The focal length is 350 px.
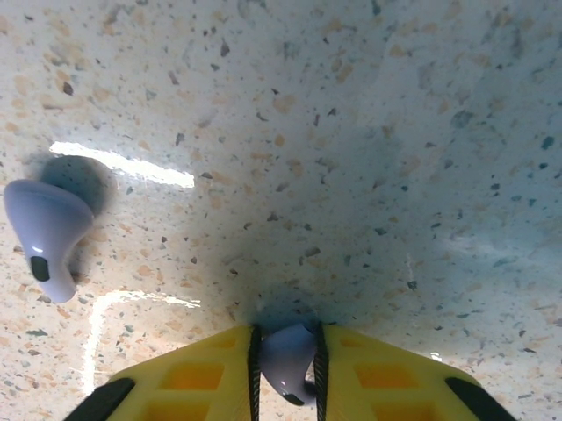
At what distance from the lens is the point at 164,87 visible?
0.063 m

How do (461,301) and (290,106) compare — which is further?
(461,301)

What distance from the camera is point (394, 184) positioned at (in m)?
0.070

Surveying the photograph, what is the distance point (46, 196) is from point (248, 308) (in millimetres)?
51

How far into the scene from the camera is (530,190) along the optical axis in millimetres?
70

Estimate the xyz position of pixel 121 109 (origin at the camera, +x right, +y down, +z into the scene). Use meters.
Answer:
(-0.031, -0.020, 0.065)

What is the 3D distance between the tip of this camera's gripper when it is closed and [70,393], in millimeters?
75

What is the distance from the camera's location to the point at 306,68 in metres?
0.060

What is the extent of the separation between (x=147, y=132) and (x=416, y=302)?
2.87 inches

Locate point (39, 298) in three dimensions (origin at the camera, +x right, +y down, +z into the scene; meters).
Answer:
(-0.064, 0.022, 0.090)

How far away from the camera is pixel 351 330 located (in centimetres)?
9.0

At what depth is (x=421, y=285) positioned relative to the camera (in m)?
0.082

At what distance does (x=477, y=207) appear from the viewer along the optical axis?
2.83 inches

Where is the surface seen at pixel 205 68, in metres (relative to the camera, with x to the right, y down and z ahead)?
(-0.014, -0.026, 0.061)

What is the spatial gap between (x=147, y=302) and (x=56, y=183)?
0.118 ft

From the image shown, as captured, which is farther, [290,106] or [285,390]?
[285,390]

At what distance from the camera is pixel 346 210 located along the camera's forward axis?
0.073 m

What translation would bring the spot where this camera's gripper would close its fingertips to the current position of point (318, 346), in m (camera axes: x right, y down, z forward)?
(0.007, -0.004, -0.014)

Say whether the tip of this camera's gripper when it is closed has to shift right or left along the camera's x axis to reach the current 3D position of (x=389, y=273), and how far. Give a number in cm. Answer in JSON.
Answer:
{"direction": "right", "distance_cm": 2.4}

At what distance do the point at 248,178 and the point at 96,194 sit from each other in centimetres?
3.4

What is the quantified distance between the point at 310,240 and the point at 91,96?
52 mm

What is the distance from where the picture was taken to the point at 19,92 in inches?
2.52

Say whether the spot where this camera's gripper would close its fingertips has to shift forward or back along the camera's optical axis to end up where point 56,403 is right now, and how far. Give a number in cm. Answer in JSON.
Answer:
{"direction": "forward", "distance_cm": 1.9}

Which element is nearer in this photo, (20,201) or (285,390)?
(20,201)
